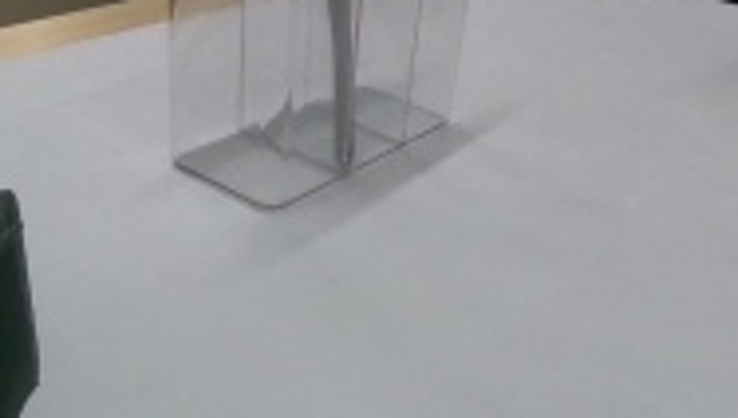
**Question:** Please tell me the depth of the holder at 317,49 as seen from the camera. Answer in a sentence.
**Answer:** The distance from the camera to the holder at 317,49 comes out to 0.305 m.

**Question:** How far does the spot at pixel 136,69 lie from the point of view of this shot? Answer in a sentence.
**Answer:** In camera coordinates, the spot at pixel 136,69 has a depth of 0.429 m.

**Question:** The spot at pixel 554,313 vs the spot at pixel 538,183: is the first one farther from the camera? Yes or no?
**Answer:** no

**Question:** Need the closer of the spot at pixel 183,309 and the spot at pixel 294,183 to the camera. Answer in a sentence.
**Answer:** Comparing how far the spot at pixel 183,309 and the spot at pixel 294,183 are from the camera, the nearer is the spot at pixel 183,309.

**Question:** Quick one: depth of the spot at pixel 467,151? Answer in a sentence.
**Answer:** The estimated depth of the spot at pixel 467,151 from the camera is 0.385 m.

**Question:** the depth at the spot at pixel 511,80? Answer in a sentence.
**Answer:** From the viewpoint of this photo, the spot at pixel 511,80 is 0.467 m away.

